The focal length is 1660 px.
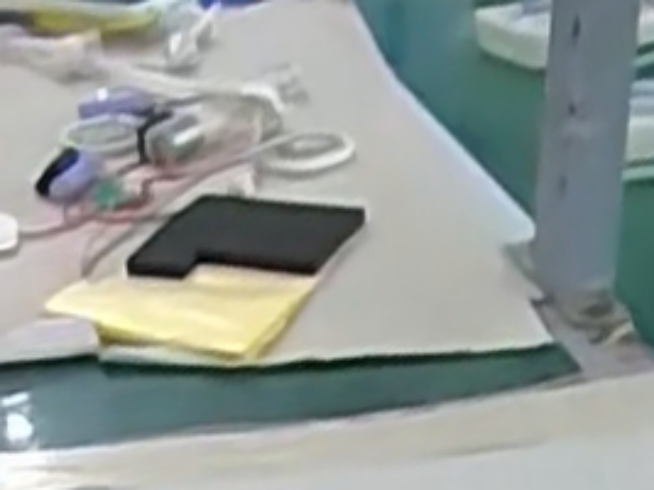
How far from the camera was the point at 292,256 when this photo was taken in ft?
2.686

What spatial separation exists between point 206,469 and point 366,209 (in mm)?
269

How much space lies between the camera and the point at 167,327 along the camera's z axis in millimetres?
721

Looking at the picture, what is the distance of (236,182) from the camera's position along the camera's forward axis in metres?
0.895

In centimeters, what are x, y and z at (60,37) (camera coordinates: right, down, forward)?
(-19.1, -14.8, 118.3)

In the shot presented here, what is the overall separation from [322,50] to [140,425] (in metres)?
0.472

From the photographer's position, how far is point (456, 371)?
2.261ft

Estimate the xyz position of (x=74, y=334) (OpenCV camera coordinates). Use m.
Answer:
(-0.108, 0.038, 0.710)

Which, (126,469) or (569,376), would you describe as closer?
(126,469)

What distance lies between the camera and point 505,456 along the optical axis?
0.641 metres

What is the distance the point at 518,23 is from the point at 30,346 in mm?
630

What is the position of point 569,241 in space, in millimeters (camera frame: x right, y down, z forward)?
(113, -2, 786)

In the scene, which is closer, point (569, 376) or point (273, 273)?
point (569, 376)

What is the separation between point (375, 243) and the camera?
840mm

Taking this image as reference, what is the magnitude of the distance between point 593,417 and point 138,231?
281 millimetres

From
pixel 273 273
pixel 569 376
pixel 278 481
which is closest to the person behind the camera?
pixel 278 481

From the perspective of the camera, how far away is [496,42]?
1237mm

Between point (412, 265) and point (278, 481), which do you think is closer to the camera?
point (278, 481)

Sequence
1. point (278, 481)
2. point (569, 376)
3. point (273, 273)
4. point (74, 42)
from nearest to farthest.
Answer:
point (278, 481) → point (569, 376) → point (273, 273) → point (74, 42)

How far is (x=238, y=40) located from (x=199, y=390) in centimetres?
54.8

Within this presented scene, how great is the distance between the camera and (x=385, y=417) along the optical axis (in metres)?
0.669

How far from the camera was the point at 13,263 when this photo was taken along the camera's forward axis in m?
0.829

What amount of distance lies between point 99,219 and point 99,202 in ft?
0.085
